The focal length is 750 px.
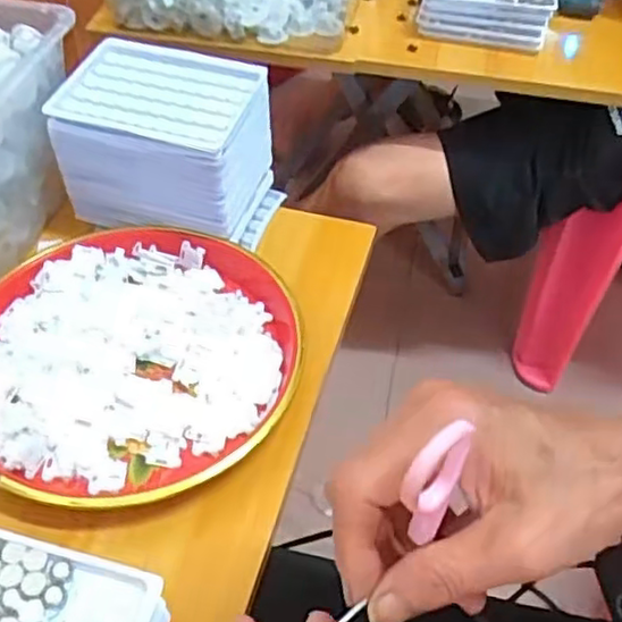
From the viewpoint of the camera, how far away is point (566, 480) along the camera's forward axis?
242mm

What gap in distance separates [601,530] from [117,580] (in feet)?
0.72

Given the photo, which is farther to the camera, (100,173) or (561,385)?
(561,385)

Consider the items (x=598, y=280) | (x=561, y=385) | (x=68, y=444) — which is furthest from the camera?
(x=561, y=385)

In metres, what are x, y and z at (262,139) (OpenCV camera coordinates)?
(-0.037, -0.131, 0.566)

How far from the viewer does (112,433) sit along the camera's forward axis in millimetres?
449

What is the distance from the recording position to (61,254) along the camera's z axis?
526 mm

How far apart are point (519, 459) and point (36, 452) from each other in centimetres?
30.1

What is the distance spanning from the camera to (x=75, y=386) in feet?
1.52

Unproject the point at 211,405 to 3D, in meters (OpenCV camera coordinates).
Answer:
(-0.061, 0.058, 0.460)

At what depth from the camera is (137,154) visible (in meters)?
0.50

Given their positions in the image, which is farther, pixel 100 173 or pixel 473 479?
pixel 100 173

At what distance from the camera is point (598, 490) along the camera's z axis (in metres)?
0.24

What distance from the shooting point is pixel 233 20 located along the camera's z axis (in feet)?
2.49

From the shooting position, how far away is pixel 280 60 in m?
0.78

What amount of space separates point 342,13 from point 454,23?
4.79 inches

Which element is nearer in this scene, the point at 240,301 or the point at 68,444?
the point at 68,444

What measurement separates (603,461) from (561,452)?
0.048ft

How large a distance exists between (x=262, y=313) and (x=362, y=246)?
8.86 inches

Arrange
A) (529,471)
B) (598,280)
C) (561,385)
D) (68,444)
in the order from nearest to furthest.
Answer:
(529,471), (68,444), (598,280), (561,385)

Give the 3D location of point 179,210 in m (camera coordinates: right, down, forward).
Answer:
(-0.093, -0.071, 0.528)

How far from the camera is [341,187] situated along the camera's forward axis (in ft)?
2.78

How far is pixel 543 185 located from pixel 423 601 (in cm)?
66.9
